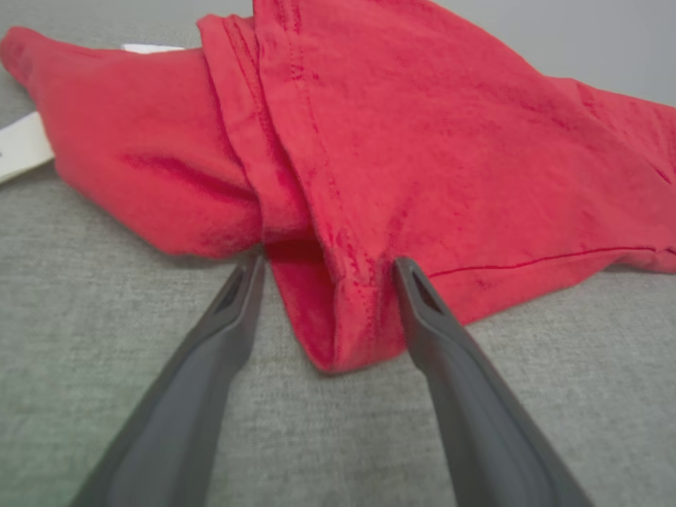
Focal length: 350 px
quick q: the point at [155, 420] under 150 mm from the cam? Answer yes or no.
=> Yes
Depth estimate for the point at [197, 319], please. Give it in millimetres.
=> 94
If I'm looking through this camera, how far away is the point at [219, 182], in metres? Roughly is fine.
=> 0.10
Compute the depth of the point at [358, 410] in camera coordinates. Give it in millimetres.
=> 90
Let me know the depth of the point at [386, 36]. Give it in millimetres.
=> 137
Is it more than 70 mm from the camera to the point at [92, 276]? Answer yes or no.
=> Yes
